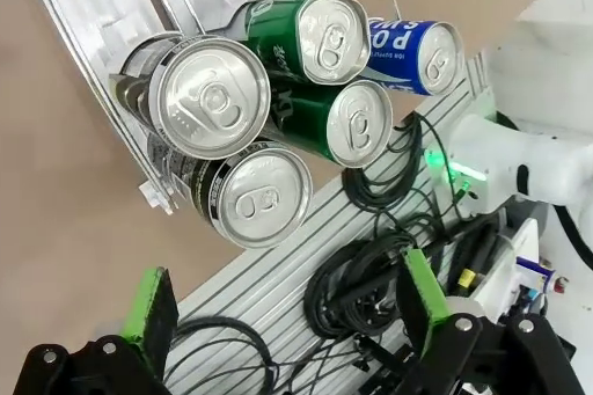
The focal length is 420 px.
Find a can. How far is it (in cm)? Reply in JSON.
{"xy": [417, 58], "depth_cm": 25.3}
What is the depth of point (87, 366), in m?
0.09
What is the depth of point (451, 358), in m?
0.08
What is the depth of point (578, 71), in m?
1.56
